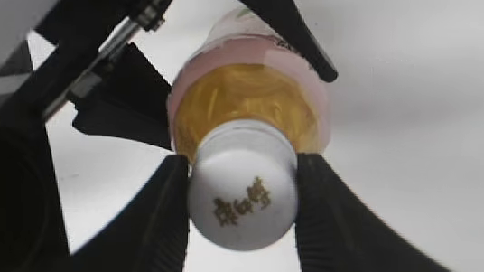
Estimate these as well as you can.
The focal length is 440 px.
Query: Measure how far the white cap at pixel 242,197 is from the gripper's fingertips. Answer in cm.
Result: Approx. 0.8 cm
